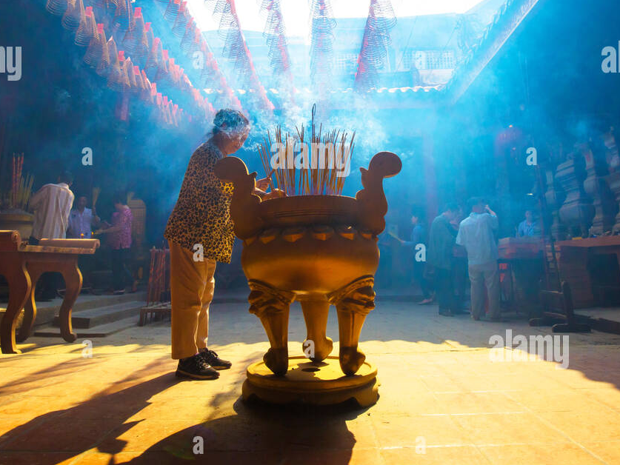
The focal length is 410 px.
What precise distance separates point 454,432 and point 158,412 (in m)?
1.27

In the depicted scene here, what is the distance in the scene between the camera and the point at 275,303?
200cm

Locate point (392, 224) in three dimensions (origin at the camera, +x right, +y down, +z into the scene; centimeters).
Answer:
(217, -24, 1096)

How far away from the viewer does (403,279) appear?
10.5 metres

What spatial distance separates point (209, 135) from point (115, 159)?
331 inches

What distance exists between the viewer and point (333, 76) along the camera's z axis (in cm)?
666

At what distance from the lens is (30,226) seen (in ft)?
13.9

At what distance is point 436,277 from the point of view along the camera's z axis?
699 centimetres

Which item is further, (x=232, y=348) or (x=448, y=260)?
(x=448, y=260)

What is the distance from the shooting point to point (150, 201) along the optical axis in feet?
35.9

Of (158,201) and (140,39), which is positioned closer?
(140,39)

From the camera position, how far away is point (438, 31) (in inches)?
746

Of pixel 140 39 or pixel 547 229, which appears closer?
pixel 140 39

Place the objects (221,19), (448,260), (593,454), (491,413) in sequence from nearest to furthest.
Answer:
(593,454) → (491,413) → (221,19) → (448,260)

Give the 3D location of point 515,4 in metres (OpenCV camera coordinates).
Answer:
(3.10, -3.45, 5.93)

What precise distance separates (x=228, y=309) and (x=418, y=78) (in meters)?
9.85

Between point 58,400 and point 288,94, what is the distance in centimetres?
686

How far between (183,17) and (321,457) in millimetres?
5512

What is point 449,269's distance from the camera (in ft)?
22.5

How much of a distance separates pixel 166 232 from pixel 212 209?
0.37 m

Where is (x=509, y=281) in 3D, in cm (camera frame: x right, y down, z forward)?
(330, 79, 698)

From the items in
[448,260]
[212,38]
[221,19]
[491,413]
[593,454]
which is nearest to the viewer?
[593,454]

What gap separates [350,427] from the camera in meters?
1.72
